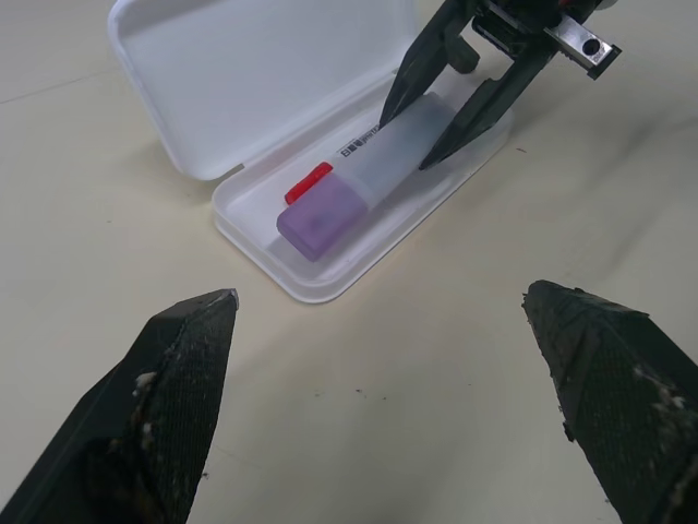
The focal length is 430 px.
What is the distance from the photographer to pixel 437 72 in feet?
0.824

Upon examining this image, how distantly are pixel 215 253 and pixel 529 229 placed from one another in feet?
0.589

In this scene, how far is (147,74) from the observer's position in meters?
0.199

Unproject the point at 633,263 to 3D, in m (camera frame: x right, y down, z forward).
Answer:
(0.162, -0.001, 0.248)

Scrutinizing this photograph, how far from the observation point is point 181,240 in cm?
23.2

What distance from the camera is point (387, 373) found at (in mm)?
203

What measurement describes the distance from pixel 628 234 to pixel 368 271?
16.2cm

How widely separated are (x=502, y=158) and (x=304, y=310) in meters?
0.169

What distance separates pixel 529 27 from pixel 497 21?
0.020 metres

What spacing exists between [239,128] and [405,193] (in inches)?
3.99

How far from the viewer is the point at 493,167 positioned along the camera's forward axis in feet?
0.924

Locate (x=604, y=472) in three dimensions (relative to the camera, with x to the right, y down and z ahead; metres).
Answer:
(0.044, 0.036, 0.074)

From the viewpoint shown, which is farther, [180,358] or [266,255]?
[266,255]

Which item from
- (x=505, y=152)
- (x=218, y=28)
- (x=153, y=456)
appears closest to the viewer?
(x=153, y=456)

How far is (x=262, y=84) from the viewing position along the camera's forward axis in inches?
9.49

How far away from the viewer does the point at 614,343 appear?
71 mm

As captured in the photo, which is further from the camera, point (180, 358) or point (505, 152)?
point (505, 152)

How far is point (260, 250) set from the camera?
0.738 feet

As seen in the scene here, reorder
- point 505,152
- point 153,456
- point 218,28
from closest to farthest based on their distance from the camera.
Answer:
point 153,456 < point 218,28 < point 505,152

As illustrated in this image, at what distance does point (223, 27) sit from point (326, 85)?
7.6 centimetres

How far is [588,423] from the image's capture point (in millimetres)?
78

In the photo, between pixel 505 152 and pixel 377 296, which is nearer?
pixel 377 296

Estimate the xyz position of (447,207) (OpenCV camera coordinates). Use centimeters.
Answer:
(5.8, -3.4, 26.0)
